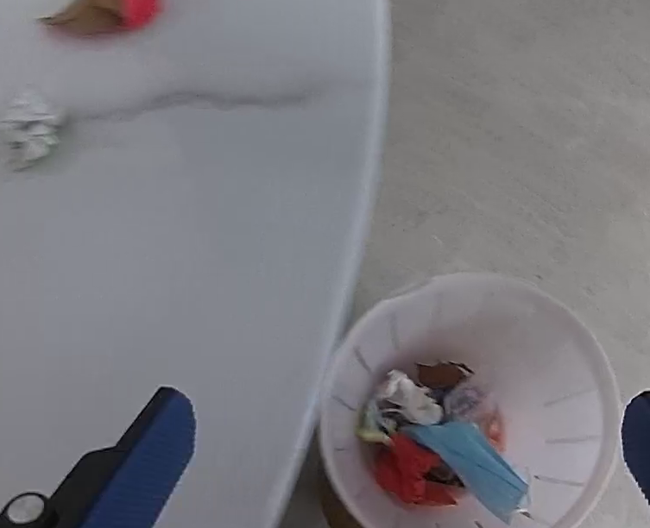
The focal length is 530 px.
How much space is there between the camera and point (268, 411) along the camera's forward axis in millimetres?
199

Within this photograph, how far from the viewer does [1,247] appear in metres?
0.23

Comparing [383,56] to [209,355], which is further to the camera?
[383,56]

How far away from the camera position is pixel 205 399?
0.20 meters

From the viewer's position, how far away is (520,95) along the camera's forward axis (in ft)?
3.69

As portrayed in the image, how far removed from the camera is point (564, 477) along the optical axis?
42.2cm

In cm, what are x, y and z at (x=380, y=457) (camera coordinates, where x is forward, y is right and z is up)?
(53.9, 5.5, -20.7)

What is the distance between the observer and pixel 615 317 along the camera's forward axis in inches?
36.46

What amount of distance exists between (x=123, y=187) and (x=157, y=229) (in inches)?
1.21

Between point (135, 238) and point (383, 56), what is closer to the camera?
point (135, 238)

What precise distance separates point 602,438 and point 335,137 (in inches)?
13.48

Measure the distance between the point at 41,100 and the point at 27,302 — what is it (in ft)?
0.33

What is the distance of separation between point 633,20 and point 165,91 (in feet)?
4.83

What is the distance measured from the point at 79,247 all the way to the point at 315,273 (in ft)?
0.37

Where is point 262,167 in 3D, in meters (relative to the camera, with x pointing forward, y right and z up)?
(0.237, -0.029, 0.043)

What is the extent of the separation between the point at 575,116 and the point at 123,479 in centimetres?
124.3

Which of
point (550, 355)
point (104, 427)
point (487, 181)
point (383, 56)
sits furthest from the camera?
point (487, 181)

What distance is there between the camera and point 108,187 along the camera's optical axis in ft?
0.79

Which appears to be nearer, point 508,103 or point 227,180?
point 227,180

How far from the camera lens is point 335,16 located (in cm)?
26.9

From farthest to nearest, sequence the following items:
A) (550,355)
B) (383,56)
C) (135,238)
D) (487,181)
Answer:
(487,181), (550,355), (383,56), (135,238)

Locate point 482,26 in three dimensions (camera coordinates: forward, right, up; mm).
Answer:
(1211, 383, 606)

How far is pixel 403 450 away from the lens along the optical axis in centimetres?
52.2
